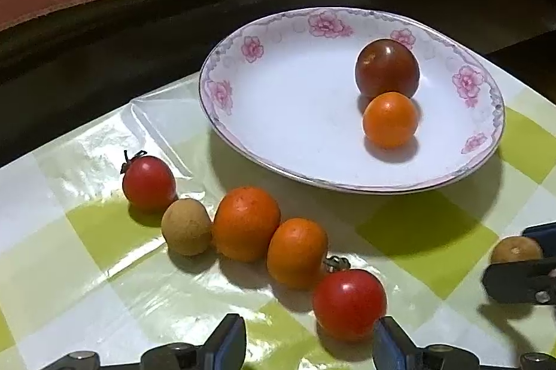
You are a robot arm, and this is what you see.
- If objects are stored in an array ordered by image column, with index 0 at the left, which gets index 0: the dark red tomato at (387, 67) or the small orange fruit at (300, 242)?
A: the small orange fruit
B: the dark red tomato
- A
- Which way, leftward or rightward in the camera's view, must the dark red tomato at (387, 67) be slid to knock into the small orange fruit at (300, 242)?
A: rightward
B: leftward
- B
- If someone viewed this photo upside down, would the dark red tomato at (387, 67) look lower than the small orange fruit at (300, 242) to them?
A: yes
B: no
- A
